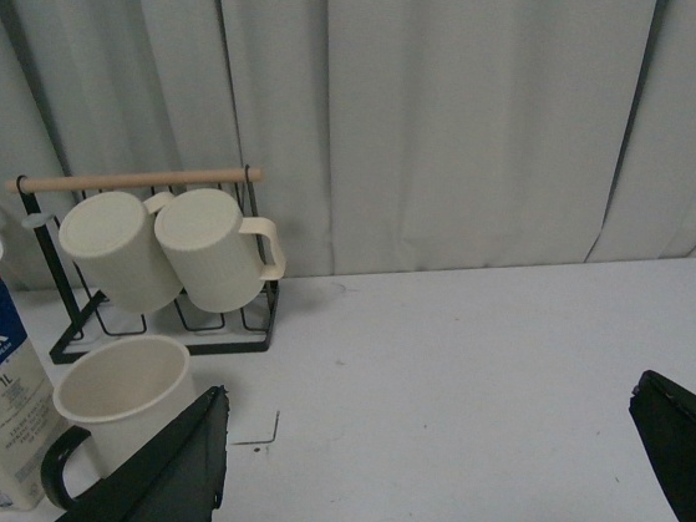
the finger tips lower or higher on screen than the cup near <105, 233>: lower
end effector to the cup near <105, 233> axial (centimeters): 30.9
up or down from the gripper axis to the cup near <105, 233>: down
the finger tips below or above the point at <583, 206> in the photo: below
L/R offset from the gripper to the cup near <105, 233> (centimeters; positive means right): -23.7
